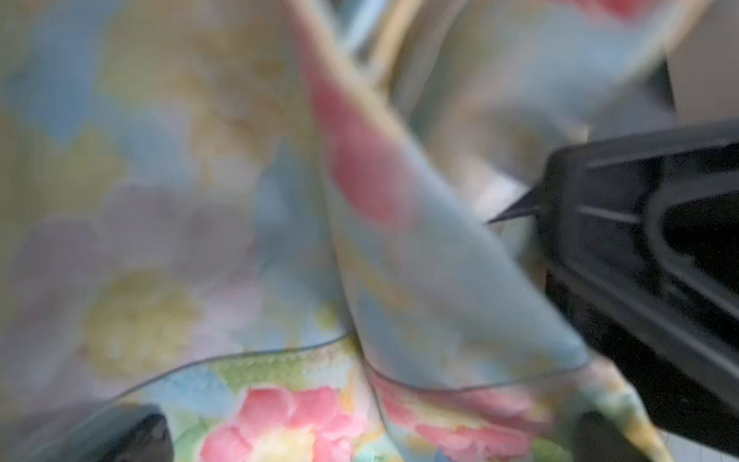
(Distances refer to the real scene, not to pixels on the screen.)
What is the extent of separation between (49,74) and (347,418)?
0.10 metres

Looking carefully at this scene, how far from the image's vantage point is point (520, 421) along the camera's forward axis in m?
0.11

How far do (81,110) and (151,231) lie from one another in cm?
2.4

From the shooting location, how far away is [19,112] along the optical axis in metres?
0.07

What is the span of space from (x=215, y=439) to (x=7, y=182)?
6.6 centimetres

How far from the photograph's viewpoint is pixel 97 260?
0.08 metres

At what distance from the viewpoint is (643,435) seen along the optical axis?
93 millimetres

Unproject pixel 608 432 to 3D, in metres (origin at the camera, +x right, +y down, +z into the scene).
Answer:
(0.047, 0.037, 0.087)

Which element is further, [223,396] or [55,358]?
[223,396]

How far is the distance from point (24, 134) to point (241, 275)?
4.7 cm

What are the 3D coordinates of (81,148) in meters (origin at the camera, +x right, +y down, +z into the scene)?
(-0.052, -0.014, 0.078)

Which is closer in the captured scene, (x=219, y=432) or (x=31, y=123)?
(x=31, y=123)

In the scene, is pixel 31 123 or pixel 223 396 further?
pixel 223 396

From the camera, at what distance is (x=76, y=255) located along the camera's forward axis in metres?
0.08

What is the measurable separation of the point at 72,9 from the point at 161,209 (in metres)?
0.04

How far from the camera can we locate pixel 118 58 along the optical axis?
7.7 cm

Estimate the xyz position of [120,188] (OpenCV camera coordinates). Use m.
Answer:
(-0.047, -0.008, 0.082)

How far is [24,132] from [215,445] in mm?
73

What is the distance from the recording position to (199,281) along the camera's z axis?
93 millimetres

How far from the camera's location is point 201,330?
3.75 inches

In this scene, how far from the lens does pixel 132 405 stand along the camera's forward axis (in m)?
0.09
